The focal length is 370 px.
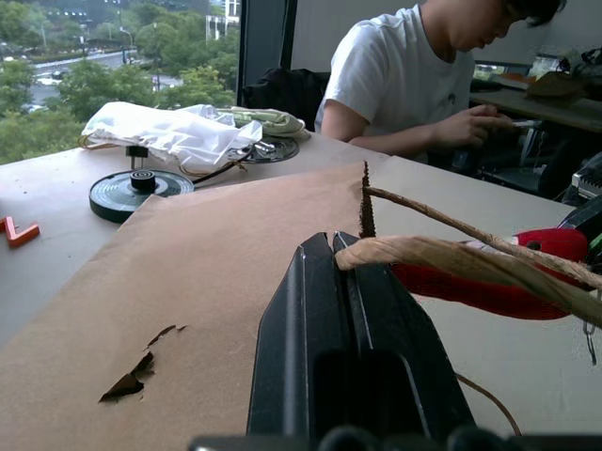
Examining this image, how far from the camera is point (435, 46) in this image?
85.9 centimetres

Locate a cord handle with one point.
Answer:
(441, 258)

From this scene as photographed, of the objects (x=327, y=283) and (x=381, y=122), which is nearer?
(x=327, y=283)

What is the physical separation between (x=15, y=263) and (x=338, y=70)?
2.443 feet

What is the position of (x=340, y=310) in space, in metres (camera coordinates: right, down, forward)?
(0.007, 0.014, 0.064)

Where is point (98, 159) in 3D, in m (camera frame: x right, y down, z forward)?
(-0.298, -0.102, 0.539)

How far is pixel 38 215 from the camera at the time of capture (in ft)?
1.31

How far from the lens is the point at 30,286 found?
29.7 cm

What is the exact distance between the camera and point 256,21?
109.1cm

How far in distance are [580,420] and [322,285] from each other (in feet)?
0.93

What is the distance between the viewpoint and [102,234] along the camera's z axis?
38.0 centimetres

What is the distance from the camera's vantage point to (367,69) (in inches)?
32.53

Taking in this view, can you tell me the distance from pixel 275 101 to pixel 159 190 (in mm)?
614

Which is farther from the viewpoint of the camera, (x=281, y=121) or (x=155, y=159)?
(x=281, y=121)

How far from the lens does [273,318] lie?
2.63 inches

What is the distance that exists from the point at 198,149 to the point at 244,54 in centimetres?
78.1

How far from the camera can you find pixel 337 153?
27.93 inches

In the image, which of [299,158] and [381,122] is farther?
[381,122]
